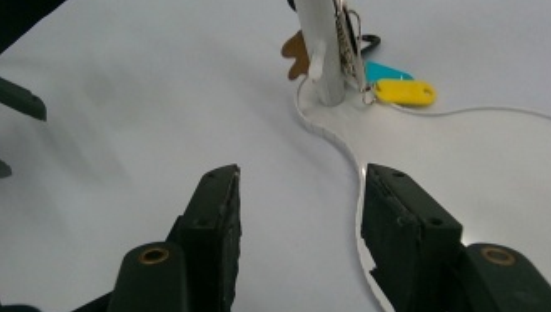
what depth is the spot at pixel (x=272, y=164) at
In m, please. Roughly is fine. around 0.29m
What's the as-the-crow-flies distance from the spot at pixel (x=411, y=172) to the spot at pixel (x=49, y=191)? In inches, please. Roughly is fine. around 13in
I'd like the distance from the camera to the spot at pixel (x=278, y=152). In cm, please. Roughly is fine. around 29cm
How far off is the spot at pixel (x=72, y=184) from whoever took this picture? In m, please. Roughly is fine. around 0.33m
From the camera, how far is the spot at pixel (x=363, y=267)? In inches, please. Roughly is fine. around 9in
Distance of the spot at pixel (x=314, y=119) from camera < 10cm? no
